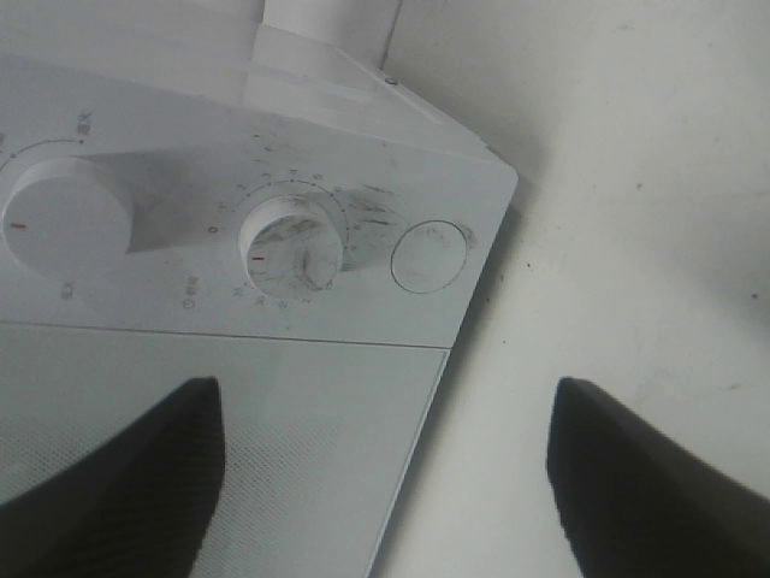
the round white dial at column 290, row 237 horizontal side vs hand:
Left.
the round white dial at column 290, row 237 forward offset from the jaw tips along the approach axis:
105 millimetres.
